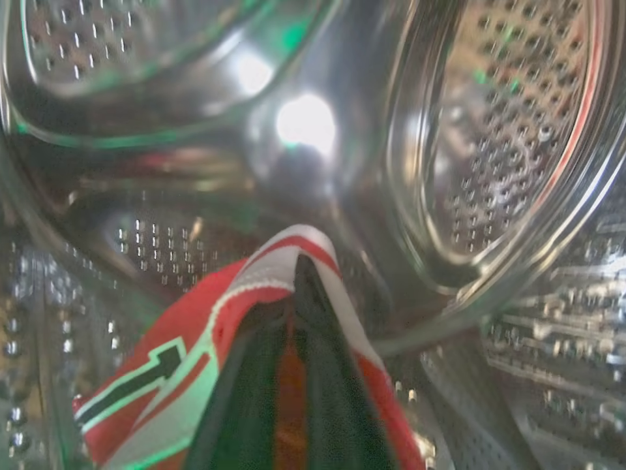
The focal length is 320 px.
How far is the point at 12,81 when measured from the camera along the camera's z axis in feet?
0.602

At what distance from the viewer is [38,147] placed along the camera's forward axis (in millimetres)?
214

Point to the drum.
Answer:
(503, 131)

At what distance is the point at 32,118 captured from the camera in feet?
0.668

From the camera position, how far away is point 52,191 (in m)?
0.231

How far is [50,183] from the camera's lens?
0.228 meters

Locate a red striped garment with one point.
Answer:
(157, 378)

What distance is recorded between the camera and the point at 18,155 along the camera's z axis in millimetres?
203

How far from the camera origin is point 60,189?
0.236 m

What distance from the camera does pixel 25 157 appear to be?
8.17 inches

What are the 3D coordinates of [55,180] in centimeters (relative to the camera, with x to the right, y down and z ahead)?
(-19.5, -4.1, 23.1)
